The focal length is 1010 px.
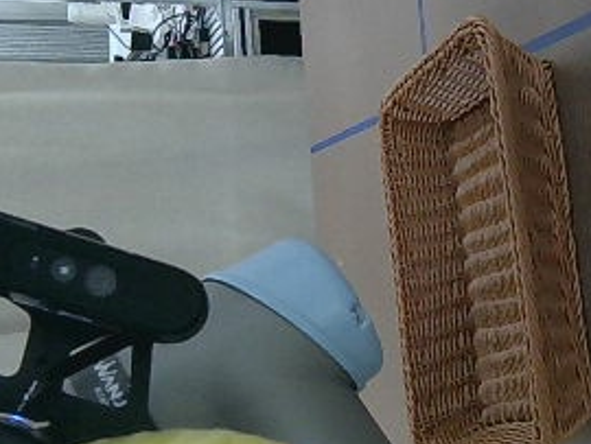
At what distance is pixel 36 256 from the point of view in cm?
29.6

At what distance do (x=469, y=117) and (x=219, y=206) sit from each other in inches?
41.84

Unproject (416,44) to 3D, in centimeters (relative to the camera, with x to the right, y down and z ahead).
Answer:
(12.3, -17.8, 102.0)

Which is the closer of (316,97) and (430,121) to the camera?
(430,121)

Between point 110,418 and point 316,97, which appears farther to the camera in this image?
point 316,97

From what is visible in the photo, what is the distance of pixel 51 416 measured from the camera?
1.026ft

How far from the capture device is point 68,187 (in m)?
1.838

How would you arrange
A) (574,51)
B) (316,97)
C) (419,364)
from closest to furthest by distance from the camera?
(574,51), (419,364), (316,97)

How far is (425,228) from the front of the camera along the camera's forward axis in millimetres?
914

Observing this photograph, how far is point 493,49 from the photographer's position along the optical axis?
0.725 metres

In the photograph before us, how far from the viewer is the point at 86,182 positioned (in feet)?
6.062

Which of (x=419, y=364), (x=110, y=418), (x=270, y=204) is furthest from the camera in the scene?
(x=270, y=204)

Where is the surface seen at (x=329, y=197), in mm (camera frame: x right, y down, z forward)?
(45, -31, 1311)

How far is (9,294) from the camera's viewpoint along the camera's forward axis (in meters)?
0.297

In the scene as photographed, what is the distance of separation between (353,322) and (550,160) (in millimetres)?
340

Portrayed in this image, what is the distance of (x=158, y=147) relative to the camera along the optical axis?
189.4 centimetres

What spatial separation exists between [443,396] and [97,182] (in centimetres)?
111.2

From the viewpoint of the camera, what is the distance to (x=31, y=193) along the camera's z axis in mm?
1820

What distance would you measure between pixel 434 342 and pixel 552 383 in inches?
8.21

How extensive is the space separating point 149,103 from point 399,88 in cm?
107.4

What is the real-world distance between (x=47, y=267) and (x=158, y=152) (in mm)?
1612

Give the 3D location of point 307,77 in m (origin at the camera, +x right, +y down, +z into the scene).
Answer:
(0.017, -0.194, 1.377)

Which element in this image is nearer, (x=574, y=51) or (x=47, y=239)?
(x=47, y=239)
